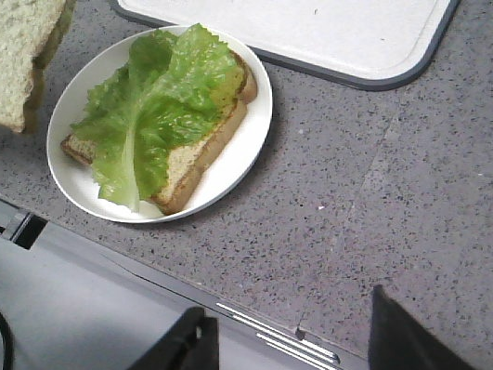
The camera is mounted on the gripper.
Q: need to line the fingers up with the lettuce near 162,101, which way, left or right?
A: Left
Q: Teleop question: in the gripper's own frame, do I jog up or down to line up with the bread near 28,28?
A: Up
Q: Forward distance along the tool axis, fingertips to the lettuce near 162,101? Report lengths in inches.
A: Roughly 9.9 inches
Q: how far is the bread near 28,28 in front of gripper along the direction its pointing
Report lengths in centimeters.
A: Roughly 20.5 centimeters
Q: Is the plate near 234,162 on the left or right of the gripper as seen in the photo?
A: Left
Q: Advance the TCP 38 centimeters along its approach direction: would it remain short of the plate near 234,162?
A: No
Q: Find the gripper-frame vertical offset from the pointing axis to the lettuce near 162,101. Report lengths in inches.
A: Up 1.1 inches
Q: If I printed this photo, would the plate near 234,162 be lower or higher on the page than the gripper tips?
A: Higher
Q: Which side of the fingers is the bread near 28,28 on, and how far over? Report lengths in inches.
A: Left 6.3 inches
